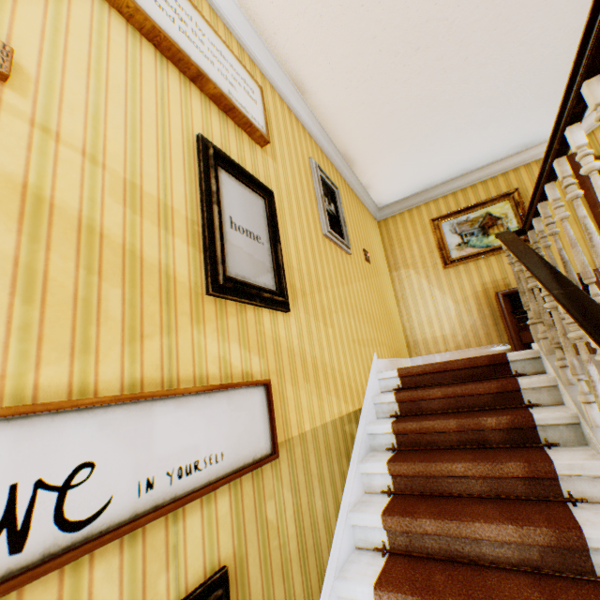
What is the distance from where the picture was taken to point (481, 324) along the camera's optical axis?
498 cm

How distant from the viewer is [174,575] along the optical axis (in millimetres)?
1061

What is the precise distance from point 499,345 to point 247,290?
15.5 ft

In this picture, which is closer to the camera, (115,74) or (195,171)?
(115,74)

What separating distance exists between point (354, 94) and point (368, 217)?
234 cm

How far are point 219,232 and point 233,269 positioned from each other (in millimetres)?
224

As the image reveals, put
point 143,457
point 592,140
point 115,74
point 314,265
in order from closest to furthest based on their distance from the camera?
point 143,457 → point 115,74 → point 314,265 → point 592,140

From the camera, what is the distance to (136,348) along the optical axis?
3.78 ft

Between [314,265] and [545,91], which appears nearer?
[314,265]

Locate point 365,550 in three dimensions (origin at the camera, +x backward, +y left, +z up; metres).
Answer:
(-2.09, -0.45, -1.74)

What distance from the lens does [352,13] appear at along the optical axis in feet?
9.12

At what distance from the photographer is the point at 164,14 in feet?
5.55

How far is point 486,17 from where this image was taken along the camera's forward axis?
9.76ft

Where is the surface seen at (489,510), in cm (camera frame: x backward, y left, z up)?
(-188, -119, -132)

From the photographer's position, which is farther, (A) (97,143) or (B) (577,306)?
(B) (577,306)

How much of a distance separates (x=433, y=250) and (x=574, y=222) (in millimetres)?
1988

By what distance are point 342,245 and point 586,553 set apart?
304 cm

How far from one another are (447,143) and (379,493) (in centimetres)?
483

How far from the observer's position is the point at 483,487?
2.09 m

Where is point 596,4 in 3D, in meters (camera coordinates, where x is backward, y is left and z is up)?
(-1.16, -1.15, 1.14)

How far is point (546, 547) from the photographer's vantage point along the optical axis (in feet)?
5.38

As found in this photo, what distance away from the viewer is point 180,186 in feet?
5.19

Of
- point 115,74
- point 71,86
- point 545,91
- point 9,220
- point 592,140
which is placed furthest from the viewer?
point 592,140
